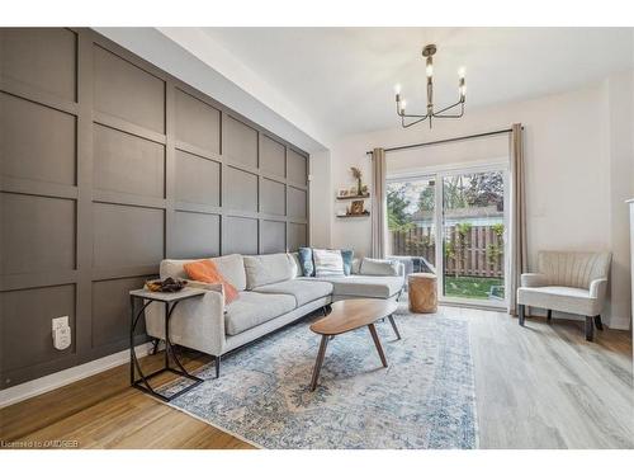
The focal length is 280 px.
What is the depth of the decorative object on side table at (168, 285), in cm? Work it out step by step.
Endpoints: (144, 284), (187, 284)
Physical span: about 29.6 cm
Apparent span = 187 - 144 = 43 px
Depth = focal length * physical span / apparent span = 280 * 29.6 / 43 = 192.7 cm
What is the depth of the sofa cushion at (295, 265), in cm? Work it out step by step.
Endpoints: (292, 252), (298, 277)
Physical span: about 35.9 cm
Apparent span = sqrt((298 - 292)^2 + (277 - 252)^2) = 26 px
Depth = focal length * physical span / apparent span = 280 * 35.9 / 26 = 386.6 cm
